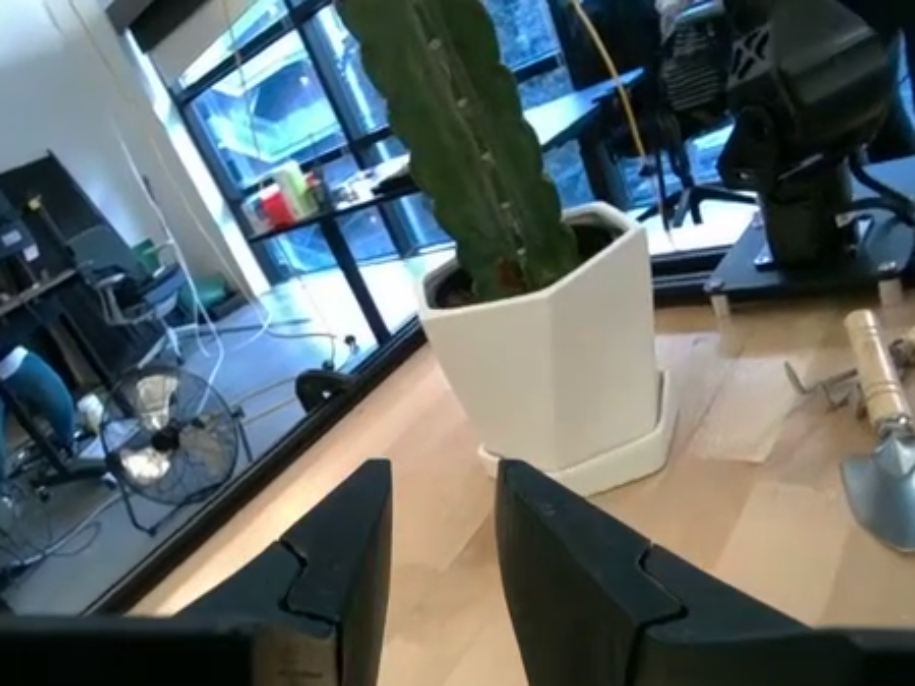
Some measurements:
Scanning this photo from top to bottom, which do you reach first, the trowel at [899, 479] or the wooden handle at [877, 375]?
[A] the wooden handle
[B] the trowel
A
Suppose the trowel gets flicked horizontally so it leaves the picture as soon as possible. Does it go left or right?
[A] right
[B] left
A
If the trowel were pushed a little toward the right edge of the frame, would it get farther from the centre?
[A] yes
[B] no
A
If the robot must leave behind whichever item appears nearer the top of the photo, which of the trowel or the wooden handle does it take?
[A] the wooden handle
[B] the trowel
B
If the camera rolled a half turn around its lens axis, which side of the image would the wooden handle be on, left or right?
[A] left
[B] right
A
